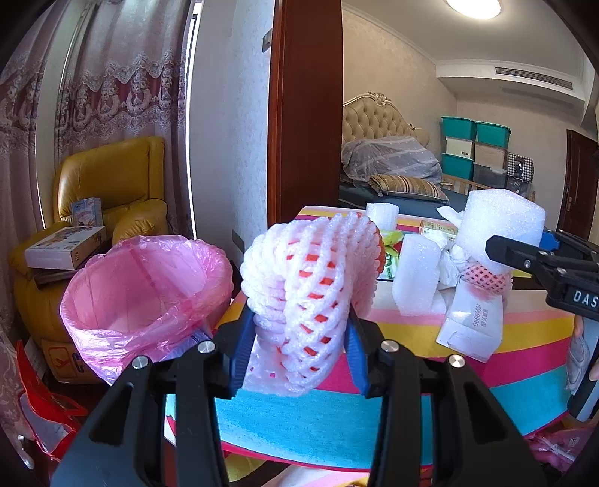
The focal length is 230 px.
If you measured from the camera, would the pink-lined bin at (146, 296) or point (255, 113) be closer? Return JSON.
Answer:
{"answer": "pink-lined bin at (146, 296)"}
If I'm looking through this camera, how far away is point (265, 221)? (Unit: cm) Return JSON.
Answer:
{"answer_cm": 89.7}
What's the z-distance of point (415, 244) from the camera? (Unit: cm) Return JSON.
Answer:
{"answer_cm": 21.9}
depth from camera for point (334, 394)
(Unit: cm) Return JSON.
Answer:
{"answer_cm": 15.2}
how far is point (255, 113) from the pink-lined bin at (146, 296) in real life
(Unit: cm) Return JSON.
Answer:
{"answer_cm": 80.4}
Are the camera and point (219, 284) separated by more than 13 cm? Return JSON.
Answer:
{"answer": true}
